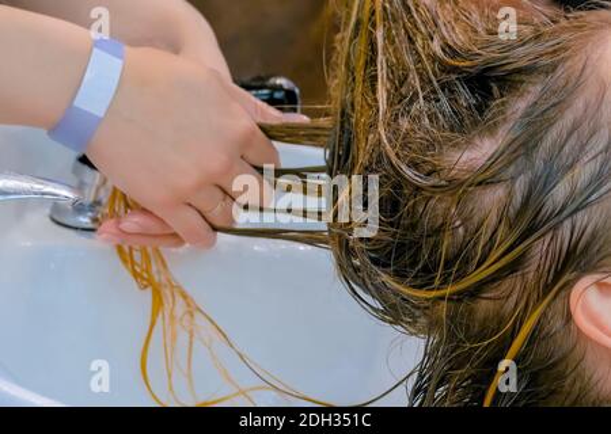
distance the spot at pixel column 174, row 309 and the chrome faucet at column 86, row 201 approx. 86 millimeters
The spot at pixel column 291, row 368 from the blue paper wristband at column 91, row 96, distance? approx. 226 millimeters
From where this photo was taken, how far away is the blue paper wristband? approx. 614 millimeters
